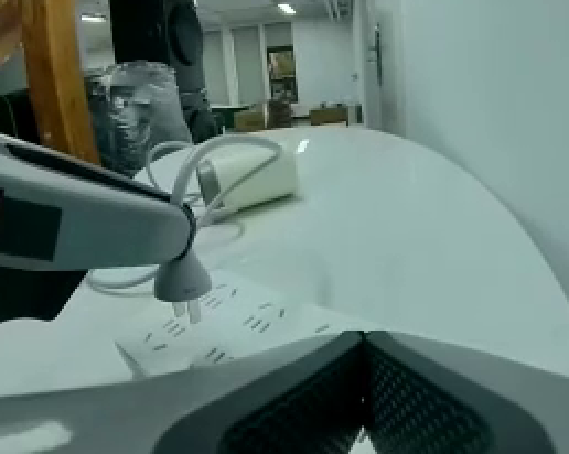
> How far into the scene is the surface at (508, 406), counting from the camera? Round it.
About 0.06 meters.
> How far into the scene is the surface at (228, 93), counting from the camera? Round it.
About 4.02 meters.
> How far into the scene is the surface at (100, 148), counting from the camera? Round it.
About 1.56 meters.
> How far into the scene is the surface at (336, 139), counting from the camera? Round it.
About 0.72 meters.
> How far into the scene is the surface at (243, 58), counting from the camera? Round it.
About 3.77 meters.
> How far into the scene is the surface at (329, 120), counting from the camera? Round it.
About 4.01 meters.
